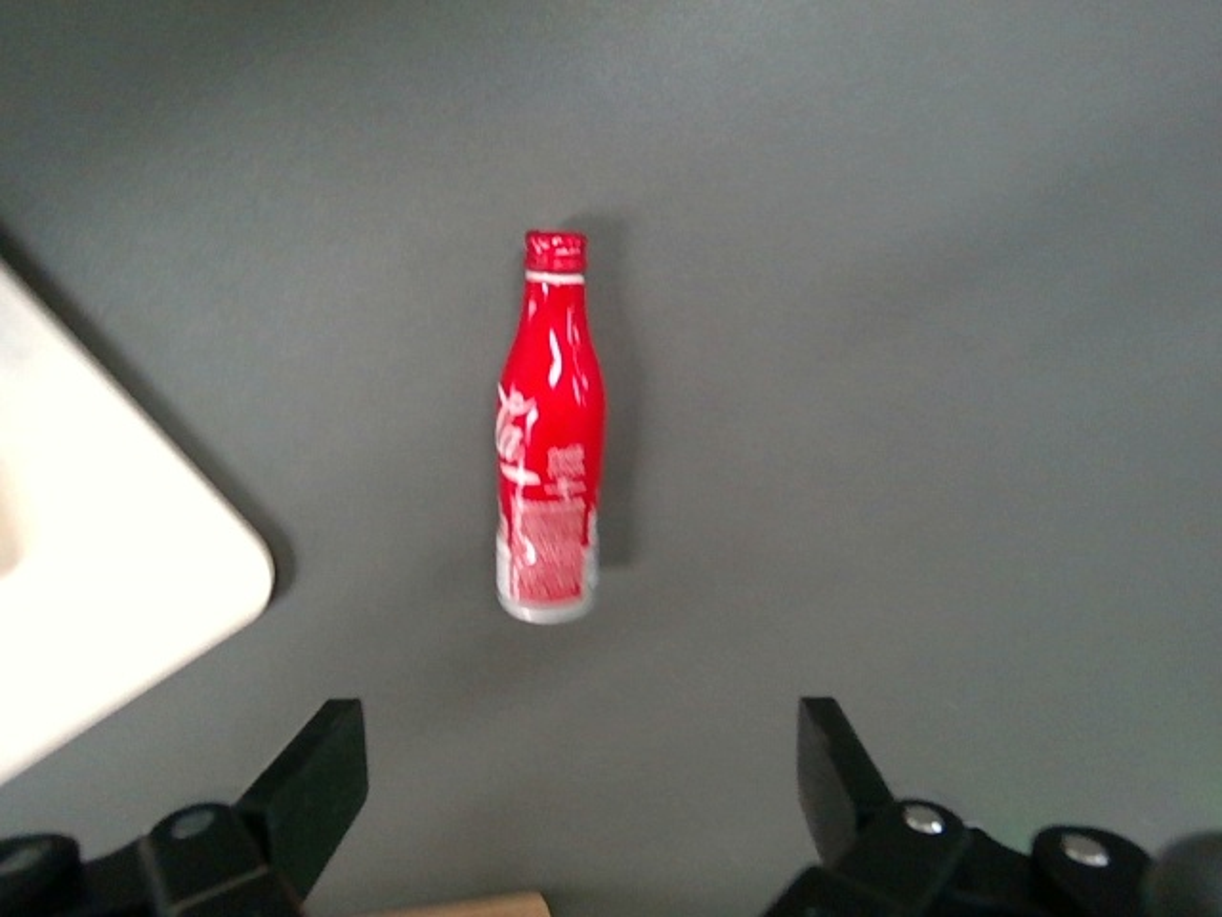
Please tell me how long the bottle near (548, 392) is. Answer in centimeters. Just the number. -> 18.5
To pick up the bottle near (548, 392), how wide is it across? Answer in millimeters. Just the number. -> 50
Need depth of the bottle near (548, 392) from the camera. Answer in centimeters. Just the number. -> 32.9
